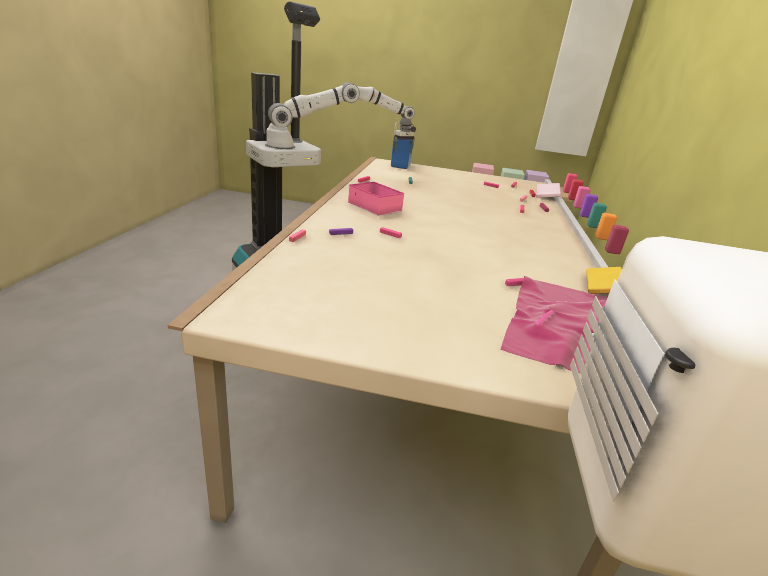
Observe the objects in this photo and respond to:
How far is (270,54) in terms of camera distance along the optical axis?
13.598 feet

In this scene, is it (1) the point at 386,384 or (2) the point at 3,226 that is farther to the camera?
(2) the point at 3,226

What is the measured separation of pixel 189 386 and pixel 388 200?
49.40 inches

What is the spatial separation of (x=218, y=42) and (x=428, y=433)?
4072mm

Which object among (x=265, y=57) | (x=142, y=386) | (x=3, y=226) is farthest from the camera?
(x=265, y=57)

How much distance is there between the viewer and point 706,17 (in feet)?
8.174

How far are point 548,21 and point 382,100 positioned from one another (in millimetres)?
2077

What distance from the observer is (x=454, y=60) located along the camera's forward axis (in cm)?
389.2

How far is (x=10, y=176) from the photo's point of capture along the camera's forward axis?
2540 mm

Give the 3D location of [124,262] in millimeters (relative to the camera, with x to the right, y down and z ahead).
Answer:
(-1783, -175, 3076)

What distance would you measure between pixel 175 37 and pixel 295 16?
2046 millimetres

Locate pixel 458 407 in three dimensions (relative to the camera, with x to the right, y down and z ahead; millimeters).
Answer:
(176, 282, 1056)

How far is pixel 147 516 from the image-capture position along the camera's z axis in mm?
1484

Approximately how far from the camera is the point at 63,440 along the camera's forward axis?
5.636 ft

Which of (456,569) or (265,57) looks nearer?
(456,569)

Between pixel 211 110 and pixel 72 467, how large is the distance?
3.722 meters

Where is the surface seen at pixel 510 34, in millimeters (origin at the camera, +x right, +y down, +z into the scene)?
(1055, -2115, 3734)

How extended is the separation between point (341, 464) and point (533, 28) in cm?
370.0

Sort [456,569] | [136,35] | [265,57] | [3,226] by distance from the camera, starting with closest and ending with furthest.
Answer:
[456,569], [3,226], [136,35], [265,57]

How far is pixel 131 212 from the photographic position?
355.5 cm

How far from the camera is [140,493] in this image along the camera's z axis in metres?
1.555

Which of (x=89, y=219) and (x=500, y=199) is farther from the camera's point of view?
(x=89, y=219)

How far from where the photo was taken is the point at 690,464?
55.5cm
